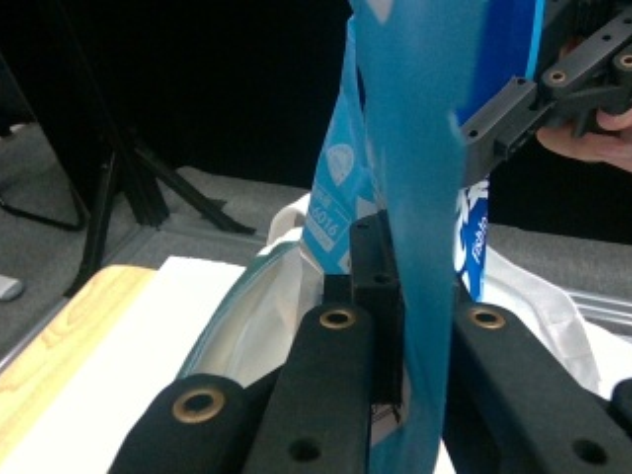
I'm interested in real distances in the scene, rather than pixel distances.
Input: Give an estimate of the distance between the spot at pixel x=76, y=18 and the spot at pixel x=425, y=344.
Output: 129 centimeters
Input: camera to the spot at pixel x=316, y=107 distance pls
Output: 122 centimeters
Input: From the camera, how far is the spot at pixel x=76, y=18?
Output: 108 centimeters
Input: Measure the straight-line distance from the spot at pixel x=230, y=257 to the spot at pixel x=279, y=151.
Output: 37 centimeters
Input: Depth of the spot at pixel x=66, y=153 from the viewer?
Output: 125 centimeters
